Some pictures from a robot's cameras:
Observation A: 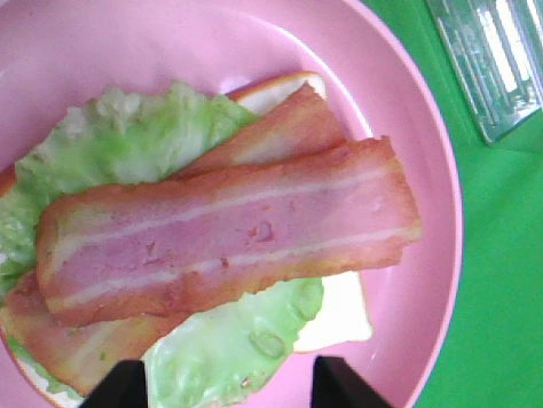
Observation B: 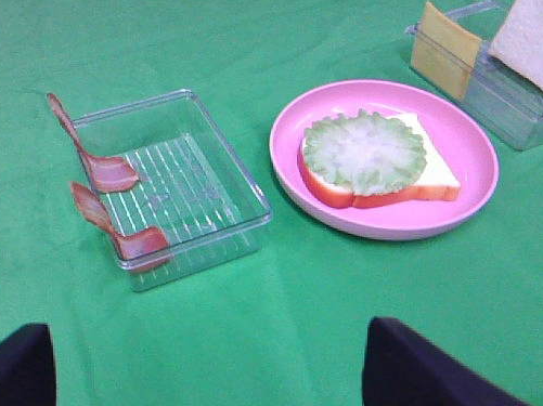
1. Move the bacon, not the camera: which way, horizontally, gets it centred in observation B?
right
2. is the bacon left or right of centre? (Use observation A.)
left
